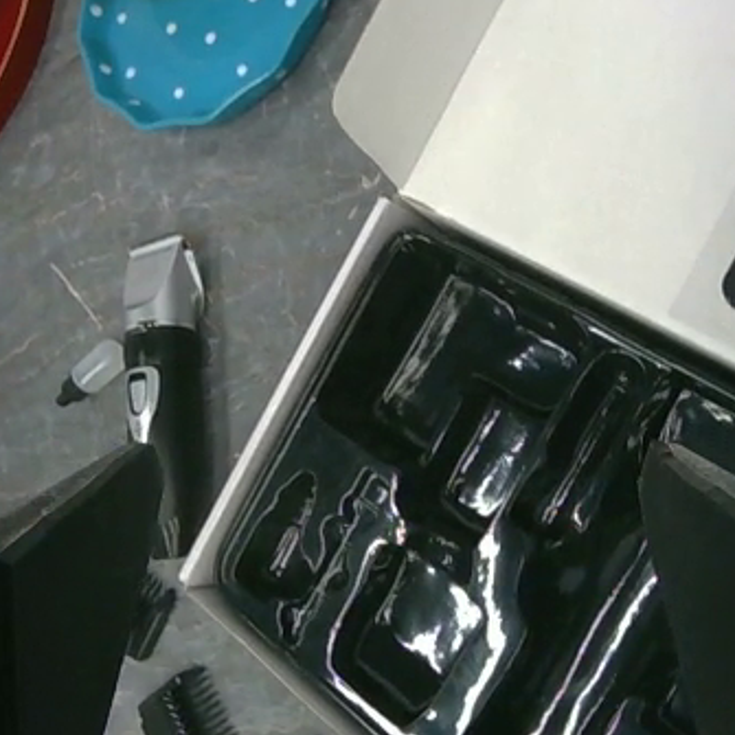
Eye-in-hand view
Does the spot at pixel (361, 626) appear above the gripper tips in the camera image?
No.
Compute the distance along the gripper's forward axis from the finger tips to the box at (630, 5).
Around 0.241 metres to go.
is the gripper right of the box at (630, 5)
No.
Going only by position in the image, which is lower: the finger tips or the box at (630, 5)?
In the image, the finger tips appear lower than the box at (630, 5).
